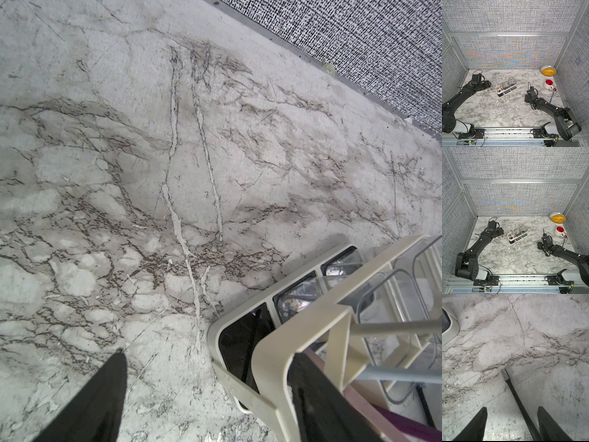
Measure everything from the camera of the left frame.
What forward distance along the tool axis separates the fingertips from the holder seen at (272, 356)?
4 centimeters
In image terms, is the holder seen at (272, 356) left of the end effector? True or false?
false
